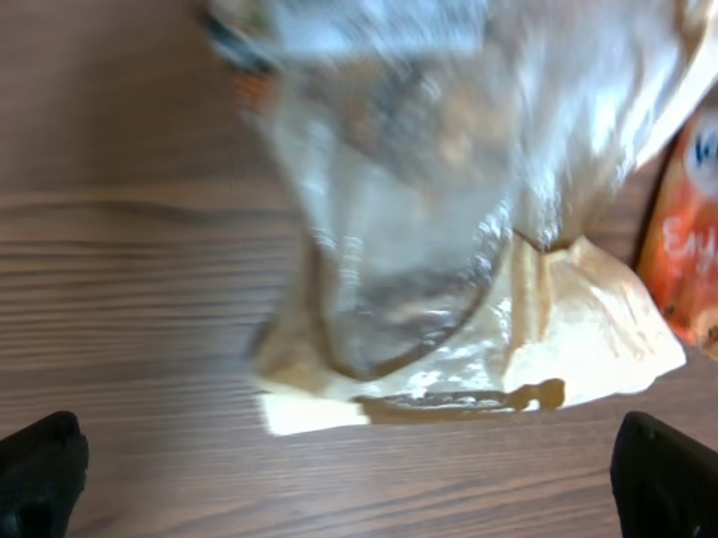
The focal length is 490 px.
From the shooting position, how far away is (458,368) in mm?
158

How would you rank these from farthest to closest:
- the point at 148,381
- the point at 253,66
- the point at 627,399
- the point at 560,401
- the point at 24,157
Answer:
1. the point at 627,399
2. the point at 148,381
3. the point at 560,401
4. the point at 24,157
5. the point at 253,66

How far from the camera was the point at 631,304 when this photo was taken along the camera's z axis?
15.9cm

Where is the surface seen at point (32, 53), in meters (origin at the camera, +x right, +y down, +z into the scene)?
(-0.092, -0.061, 0.129)

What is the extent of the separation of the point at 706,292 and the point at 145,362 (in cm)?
19.5

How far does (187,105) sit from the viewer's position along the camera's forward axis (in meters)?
0.14

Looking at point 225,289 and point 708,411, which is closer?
point 225,289

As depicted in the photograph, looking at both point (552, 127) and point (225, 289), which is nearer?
point (552, 127)

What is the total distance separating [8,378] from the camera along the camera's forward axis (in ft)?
0.59

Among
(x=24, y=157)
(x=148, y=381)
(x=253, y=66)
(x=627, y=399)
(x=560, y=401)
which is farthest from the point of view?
(x=627, y=399)

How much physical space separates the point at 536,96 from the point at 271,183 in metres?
0.08

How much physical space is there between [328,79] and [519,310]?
86 millimetres

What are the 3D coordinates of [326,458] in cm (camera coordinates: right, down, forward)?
(-1.5, 8.6, 22.1)

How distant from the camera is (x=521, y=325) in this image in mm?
151

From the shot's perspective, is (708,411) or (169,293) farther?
(708,411)

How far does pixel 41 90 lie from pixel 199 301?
0.08 metres

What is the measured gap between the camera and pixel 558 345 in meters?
0.16

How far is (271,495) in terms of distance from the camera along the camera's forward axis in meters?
0.23

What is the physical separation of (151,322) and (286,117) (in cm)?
9.9

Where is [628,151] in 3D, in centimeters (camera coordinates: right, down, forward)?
(7.4, -3.2, 13.8)

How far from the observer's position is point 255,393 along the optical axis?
0.20 metres

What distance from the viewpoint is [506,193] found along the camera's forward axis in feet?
0.45

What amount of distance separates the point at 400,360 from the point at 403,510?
128 mm
